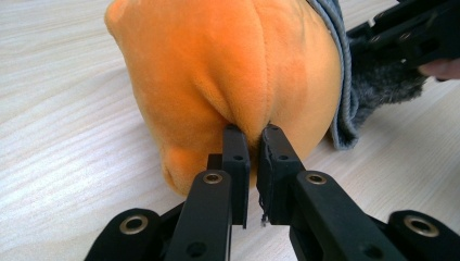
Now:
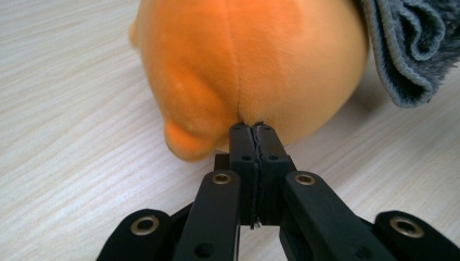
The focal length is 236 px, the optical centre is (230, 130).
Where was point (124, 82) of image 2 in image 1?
[93, 67]
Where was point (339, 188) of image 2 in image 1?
hidden
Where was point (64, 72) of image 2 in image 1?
[23, 47]
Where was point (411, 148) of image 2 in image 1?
[351, 154]
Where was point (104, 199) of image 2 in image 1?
[65, 184]
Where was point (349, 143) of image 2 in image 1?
hidden
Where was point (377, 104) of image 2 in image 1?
hidden
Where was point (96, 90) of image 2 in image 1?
[61, 72]
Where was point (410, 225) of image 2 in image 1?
on the gripper
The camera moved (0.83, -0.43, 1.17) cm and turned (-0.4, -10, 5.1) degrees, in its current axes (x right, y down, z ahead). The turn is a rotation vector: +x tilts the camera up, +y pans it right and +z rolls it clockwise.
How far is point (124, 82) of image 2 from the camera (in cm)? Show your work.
Match in image 1: (93, 67)
Lens distortion: small
Without the rotation = (93, 67) rotated by (0.4, 10, -5.1) degrees = (139, 80)
Parallax in x = 139 - 124 = 15 px
Pixels from centre = 139 - 230 = -91 px
Depth = (focal length * move right - pixels from centre * move ahead) / parallax = (236 * 0.83 - (-91) * 1.17) / 15 = (195.88 - (-106.47)) / 15 = 302.35 / 15 = 20.2 cm
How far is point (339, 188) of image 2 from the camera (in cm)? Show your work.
Match in image 1: hidden, so can't triangulate
Estimated depth ≈ 15.5 cm
